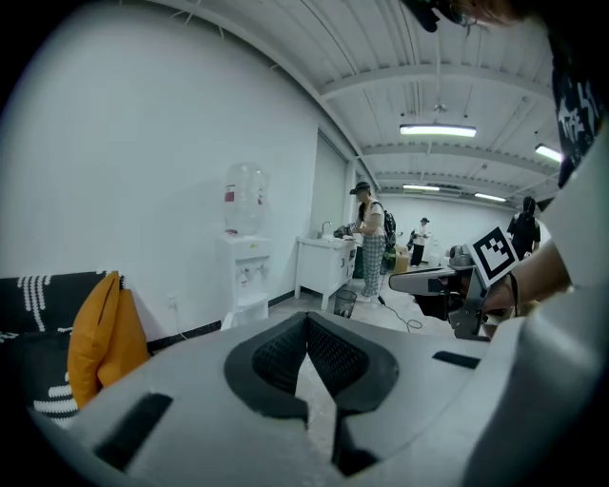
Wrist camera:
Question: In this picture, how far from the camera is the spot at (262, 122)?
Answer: Approximately 1.096m

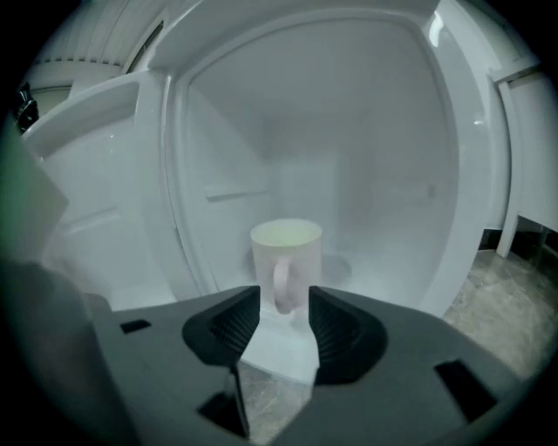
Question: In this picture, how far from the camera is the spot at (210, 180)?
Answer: Approximately 0.152m

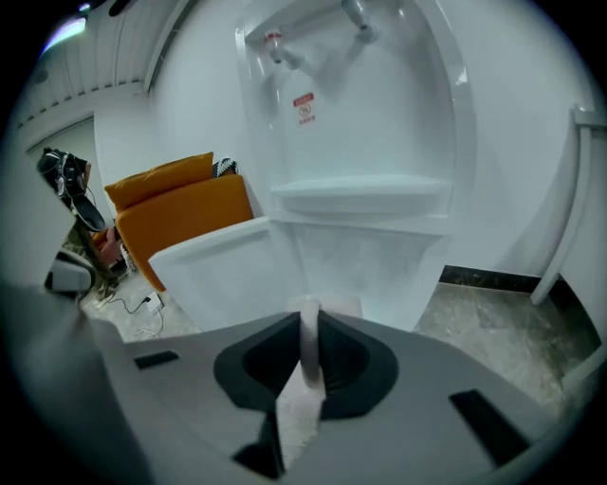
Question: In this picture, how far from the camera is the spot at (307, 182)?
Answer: Approximately 0.194m

